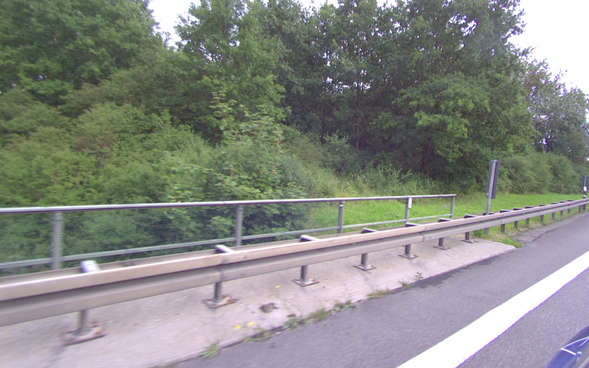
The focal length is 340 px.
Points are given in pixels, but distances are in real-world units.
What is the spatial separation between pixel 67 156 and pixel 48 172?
1028mm

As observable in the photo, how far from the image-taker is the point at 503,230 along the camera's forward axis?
9837 millimetres

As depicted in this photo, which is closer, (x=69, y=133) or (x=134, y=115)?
(x=69, y=133)

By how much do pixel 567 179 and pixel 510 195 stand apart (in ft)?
66.1

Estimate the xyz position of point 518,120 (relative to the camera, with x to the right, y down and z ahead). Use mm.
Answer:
(13914, -3824, 20879)

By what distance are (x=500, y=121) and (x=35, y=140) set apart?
77.9 feet

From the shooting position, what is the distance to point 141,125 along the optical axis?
49.2 feet

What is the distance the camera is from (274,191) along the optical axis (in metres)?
7.47

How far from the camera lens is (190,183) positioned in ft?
24.0

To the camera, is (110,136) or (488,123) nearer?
(110,136)

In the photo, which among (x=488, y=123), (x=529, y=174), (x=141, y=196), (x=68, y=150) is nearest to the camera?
(x=141, y=196)

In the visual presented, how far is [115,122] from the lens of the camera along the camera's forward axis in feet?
42.8

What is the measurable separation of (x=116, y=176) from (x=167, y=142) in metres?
3.39

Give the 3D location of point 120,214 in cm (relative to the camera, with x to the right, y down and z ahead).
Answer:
(-490, 82, 963)

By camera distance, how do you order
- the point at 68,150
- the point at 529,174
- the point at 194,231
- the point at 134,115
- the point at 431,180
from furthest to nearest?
the point at 529,174 > the point at 431,180 > the point at 134,115 > the point at 68,150 > the point at 194,231

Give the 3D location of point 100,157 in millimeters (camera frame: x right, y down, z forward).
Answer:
(-7444, -995, 13140)

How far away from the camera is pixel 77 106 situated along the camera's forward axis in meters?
16.1

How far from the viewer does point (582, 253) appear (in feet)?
24.2

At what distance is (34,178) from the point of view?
35.2 feet

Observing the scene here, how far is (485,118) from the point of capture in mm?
20985

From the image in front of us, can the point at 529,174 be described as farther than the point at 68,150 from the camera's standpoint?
Yes

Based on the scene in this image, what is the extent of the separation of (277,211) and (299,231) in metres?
0.81

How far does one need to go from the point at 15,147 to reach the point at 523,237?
57.2ft
